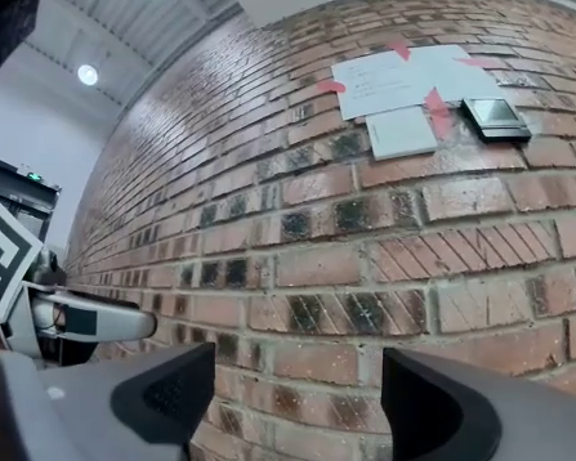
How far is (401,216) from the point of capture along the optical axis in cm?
21.3

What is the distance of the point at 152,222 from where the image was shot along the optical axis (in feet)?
1.690

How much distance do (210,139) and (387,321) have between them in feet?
1.871

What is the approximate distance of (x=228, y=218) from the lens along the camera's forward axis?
1.152 feet

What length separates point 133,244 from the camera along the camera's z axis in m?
0.551

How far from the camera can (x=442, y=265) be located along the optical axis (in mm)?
174

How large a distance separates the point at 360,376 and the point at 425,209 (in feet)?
0.683

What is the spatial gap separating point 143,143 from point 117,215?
0.470 m

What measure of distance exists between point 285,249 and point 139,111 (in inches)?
109.24

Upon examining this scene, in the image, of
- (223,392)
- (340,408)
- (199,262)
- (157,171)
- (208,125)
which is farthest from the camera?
(157,171)

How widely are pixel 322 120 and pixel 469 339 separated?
0.382m

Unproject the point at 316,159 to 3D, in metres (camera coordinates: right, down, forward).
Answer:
(0.044, -0.114, 0.302)

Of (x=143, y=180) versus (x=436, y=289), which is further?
(x=143, y=180)

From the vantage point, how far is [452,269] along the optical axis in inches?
6.58

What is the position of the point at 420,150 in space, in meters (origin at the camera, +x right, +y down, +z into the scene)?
(0.173, -0.111, 0.221)

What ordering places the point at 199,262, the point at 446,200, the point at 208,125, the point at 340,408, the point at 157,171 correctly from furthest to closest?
the point at 157,171 → the point at 208,125 → the point at 199,262 → the point at 446,200 → the point at 340,408

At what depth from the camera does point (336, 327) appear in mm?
203

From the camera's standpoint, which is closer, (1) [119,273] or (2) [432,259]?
(2) [432,259]

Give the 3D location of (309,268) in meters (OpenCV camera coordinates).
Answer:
(0.028, 0.049, 0.245)

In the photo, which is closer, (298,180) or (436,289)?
(436,289)

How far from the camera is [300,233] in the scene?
268 mm

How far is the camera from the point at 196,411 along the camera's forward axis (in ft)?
0.188

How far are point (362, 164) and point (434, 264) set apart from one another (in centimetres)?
16.3
